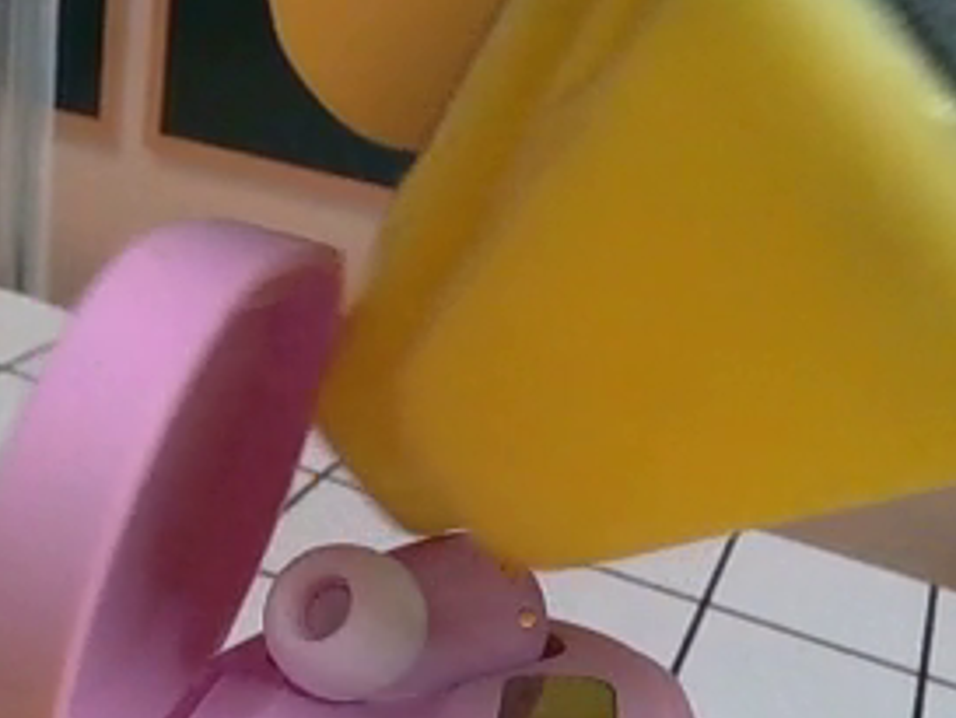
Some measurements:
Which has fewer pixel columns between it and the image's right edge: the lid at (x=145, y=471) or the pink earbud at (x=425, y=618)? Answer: the pink earbud
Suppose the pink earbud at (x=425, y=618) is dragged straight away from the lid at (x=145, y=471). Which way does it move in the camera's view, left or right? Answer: right
